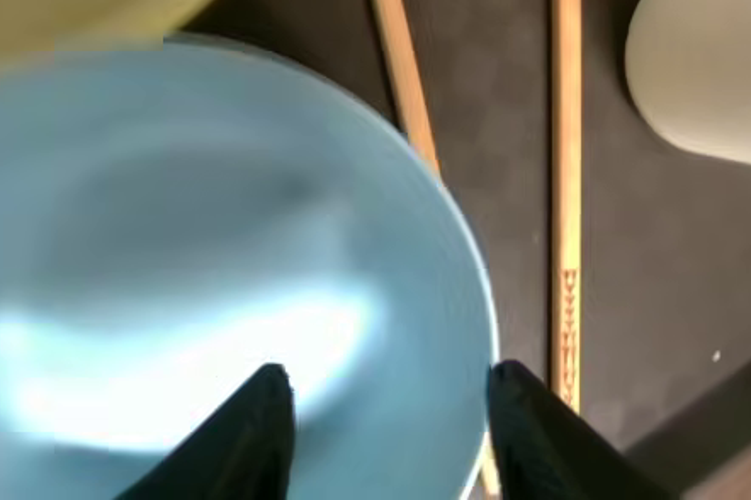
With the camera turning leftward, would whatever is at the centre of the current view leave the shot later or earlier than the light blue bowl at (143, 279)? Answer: earlier
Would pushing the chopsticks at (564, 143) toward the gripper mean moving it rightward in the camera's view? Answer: no
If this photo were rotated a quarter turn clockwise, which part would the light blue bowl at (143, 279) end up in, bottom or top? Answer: top
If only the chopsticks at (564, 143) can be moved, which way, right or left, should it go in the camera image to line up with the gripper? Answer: left
